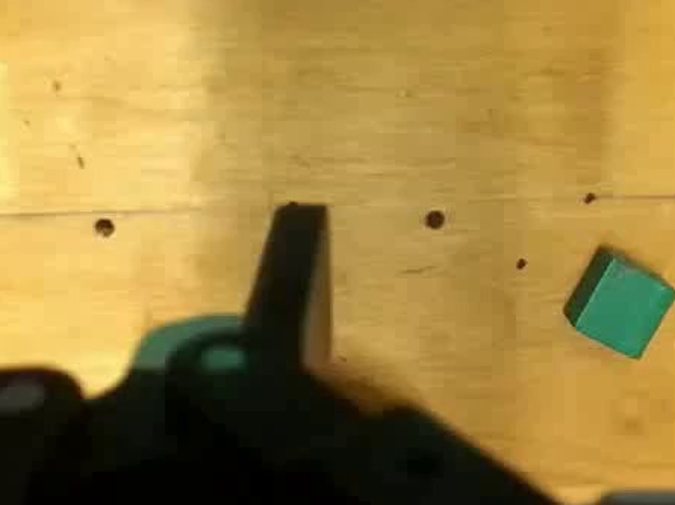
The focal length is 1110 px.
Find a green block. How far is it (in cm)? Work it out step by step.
Position in the image: (622, 297)
Edges: (580, 282), (657, 327)
Apparent span = sqrt((657 - 580)^2 + (327 - 282)^2) = 89 px
Physical span: about 4.6 cm
Distance = focal length * physical span / apparent span = 1110 * 4.6 / 89 = 57.4 cm
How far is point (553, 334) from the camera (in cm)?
57.9
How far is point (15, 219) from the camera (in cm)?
53.7
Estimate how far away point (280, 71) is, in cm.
54.1
